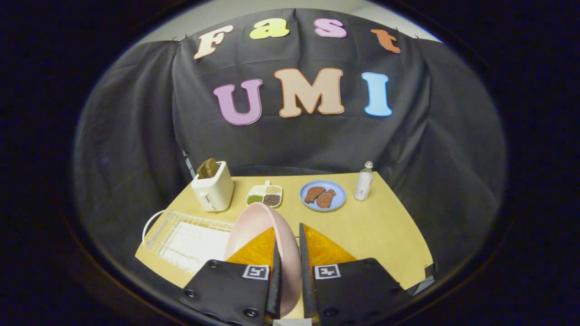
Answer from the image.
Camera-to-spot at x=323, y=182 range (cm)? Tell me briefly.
I'd say 66.9 centimeters.

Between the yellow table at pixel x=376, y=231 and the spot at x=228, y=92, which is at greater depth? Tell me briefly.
The spot at x=228, y=92 lies farther out.

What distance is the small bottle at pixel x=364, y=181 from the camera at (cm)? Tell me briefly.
Maybe 51.3 centimeters.

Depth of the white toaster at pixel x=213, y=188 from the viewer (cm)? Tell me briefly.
It's about 49.1 centimeters away.

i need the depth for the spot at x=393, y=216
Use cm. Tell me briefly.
About 45.8 centimeters.

